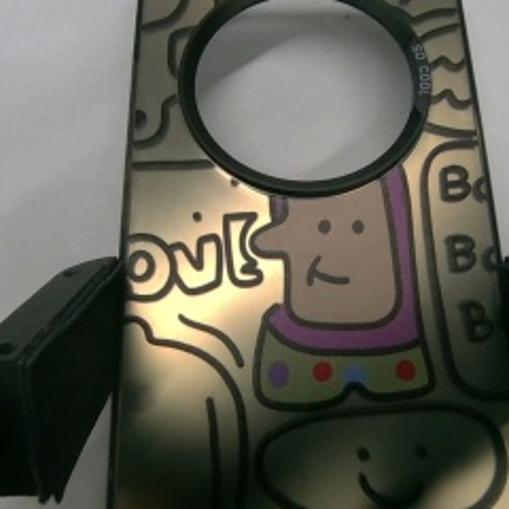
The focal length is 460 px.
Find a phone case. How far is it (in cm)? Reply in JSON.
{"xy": [340, 425], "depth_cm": 7.8}
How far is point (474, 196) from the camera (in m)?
0.089
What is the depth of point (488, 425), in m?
0.078
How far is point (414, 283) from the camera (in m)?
0.084
